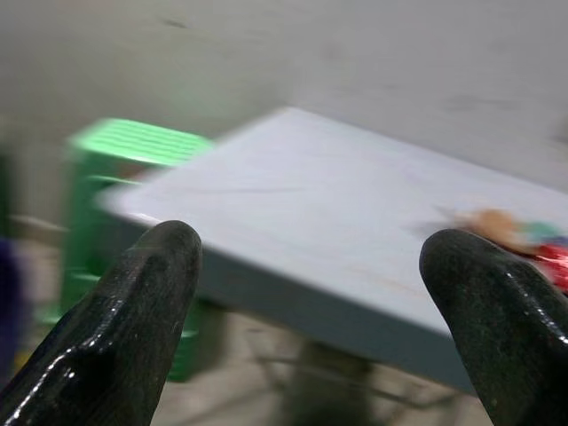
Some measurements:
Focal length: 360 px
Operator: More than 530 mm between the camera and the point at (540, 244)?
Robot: no
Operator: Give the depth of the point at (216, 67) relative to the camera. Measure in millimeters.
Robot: Close to 959 mm.
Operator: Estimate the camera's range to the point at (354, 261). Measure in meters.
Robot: About 0.319 m.
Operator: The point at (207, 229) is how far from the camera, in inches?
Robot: Roughly 12.0 in from the viewpoint.
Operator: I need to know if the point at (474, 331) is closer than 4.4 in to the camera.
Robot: yes
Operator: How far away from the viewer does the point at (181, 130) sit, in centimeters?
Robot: Around 104.5 cm.
